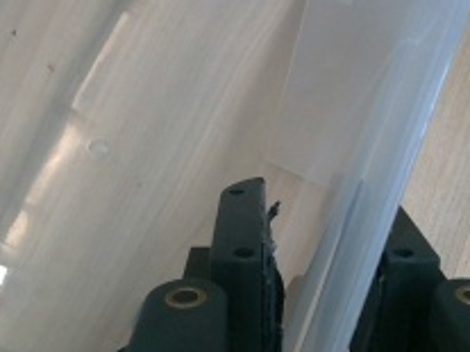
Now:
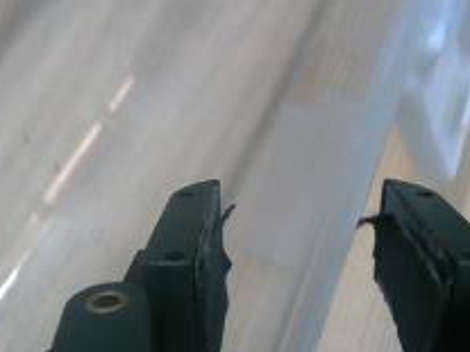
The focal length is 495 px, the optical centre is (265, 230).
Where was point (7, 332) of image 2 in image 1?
[10, 259]
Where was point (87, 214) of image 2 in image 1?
[89, 123]
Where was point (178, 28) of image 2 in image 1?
out of view
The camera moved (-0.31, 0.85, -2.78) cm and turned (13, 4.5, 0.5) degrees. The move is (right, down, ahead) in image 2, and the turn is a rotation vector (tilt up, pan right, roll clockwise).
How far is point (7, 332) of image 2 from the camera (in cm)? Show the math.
Same point in image 1: (10, 259)
Lens distortion: small
Without the rotation = (10, 259) rotated by (-13, -4.5, -0.5) degrees = (-53, 382)
Disparity in x = -53 - 7 = -60 px
Pixels from centre = -53 - 265 = -318 px
Depth = (focal length * move right - pixels from centre * move ahead) / disparity = (495 * (-0.31) - (-318) * (-2.78)) / (-60) = (-153.45 - 884.04) / (-60) = -1037.49 / (-60) = 17.3 cm
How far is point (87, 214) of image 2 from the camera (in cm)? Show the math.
Same point in image 1: (89, 123)
Lens distortion: small
Without the rotation = (89, 123) rotated by (-13, -4.5, -0.5) degrees = (48, 237)
Disparity in x = 48 - 87 = -39 px
Pixels from centre = 48 - 265 = -217 px
Depth = (focal length * move right - pixels from centre * move ahead) / disparity = (495 * (-0.31) - (-217) * (-2.78)) / (-39) = (-153.45 - 603.26) / (-39) = -756.71 / (-39) = 19.4 cm
